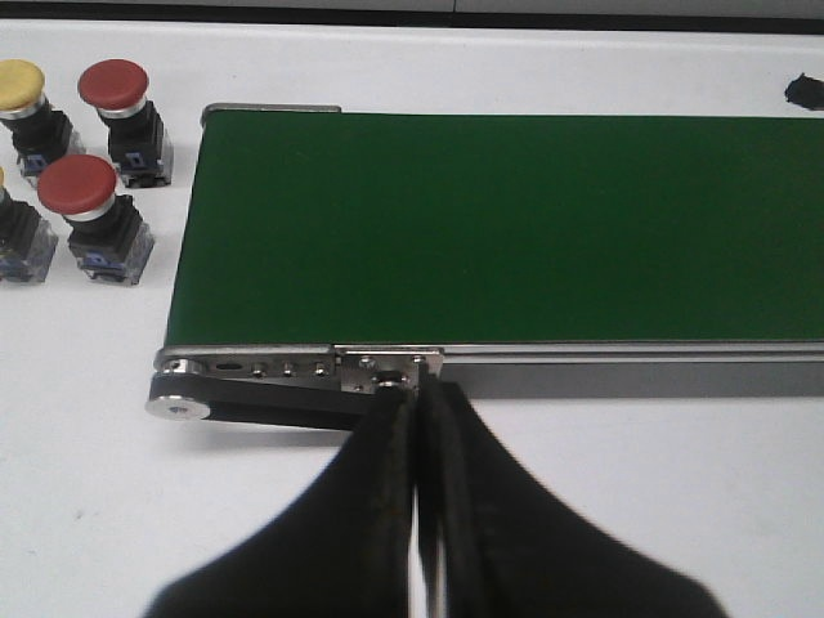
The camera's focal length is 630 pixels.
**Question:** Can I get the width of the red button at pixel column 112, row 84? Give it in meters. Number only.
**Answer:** 0.037

